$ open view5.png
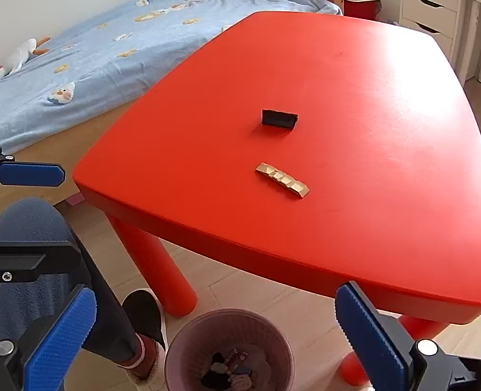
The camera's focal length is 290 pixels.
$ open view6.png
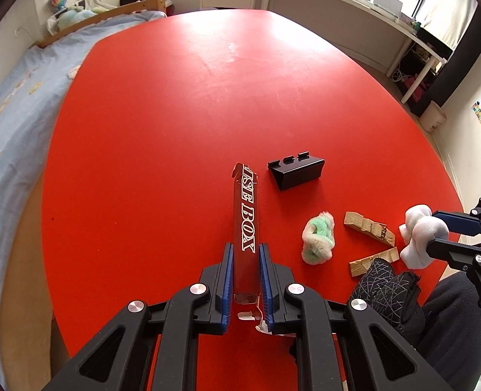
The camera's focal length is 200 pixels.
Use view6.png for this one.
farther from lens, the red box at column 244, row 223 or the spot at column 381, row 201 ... spot at column 381, row 201
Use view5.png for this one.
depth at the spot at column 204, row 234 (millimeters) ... 260
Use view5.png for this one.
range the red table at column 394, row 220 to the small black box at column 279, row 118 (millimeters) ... 179
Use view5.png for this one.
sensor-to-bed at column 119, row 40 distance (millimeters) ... 970
